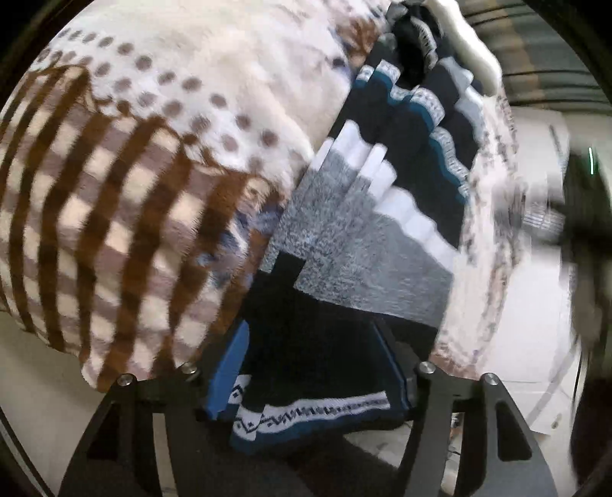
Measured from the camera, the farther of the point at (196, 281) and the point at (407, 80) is the point at (407, 80).
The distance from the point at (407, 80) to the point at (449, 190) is 145 mm.
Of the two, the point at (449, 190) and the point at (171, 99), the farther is the point at (449, 190).
